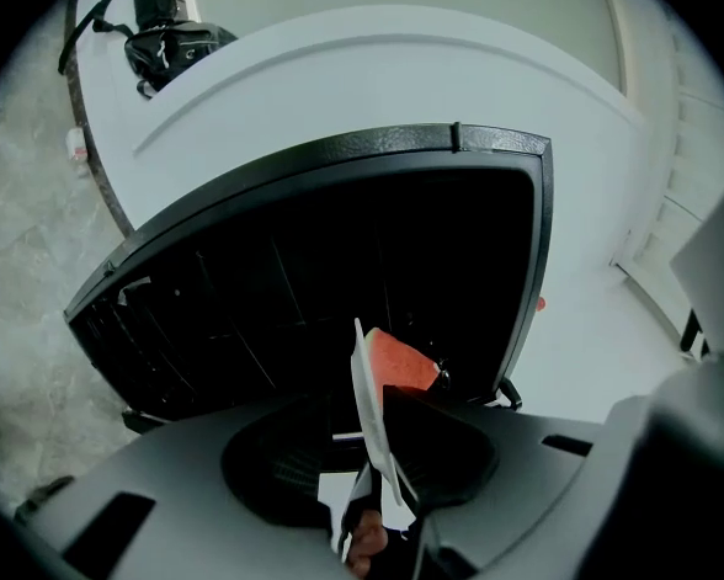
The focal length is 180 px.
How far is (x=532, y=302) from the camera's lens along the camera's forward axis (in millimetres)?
179

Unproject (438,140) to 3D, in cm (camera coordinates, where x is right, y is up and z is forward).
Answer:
(5.6, 11.0, 11.0)

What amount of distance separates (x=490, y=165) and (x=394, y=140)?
0.270 feet

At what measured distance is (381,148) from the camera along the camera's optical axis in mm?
113

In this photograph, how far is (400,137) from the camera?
4.31 inches

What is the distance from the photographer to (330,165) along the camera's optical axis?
11.7 cm

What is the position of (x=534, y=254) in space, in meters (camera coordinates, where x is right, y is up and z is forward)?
(0.182, 0.039, 0.152)

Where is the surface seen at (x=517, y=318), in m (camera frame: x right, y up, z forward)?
(0.192, -0.034, 0.188)

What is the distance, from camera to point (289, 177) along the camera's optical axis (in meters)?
0.118

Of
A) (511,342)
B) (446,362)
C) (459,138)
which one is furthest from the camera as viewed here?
(446,362)

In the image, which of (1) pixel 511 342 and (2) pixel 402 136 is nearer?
(2) pixel 402 136

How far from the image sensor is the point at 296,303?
0.499m

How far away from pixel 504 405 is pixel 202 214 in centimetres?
47.8

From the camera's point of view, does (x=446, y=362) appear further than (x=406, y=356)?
Yes

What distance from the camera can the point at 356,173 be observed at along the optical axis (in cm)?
12.0

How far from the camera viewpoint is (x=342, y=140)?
0.361 feet

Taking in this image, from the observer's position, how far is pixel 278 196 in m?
0.124

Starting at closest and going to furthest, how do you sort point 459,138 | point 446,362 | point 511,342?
point 459,138 < point 511,342 < point 446,362

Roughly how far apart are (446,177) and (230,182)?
0.171 metres

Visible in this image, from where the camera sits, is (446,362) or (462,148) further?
(446,362)

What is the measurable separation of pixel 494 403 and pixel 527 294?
212mm

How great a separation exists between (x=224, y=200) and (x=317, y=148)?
0.082m
